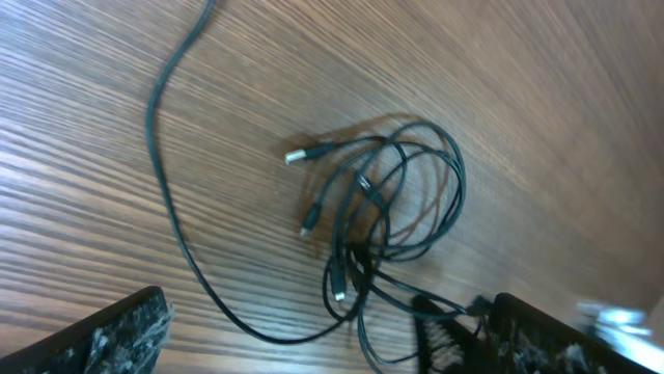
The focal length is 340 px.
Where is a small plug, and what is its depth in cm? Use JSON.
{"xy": [312, 216], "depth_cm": 25.5}
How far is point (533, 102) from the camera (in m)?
0.321
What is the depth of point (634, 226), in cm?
51.0
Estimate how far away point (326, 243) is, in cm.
27.1
